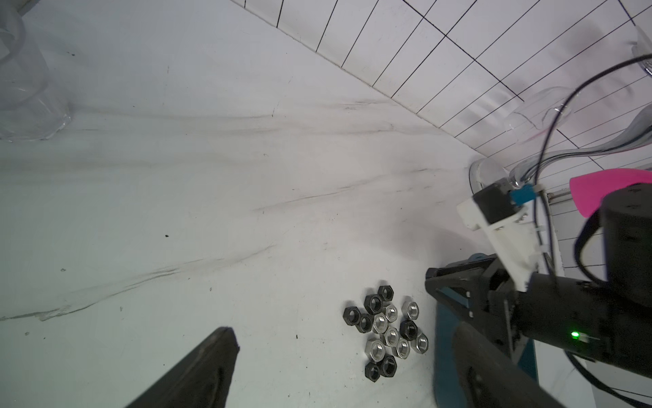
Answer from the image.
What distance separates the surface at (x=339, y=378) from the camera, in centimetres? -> about 28.3 centimetres
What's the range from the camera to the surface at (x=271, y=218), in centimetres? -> about 30.0 centimetres
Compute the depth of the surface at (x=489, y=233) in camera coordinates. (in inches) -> about 8.4 inches
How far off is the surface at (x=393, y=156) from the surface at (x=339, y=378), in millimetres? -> about 347 millimetres
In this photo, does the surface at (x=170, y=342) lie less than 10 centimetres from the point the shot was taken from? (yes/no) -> no
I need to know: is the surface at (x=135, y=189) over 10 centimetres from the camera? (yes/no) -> yes
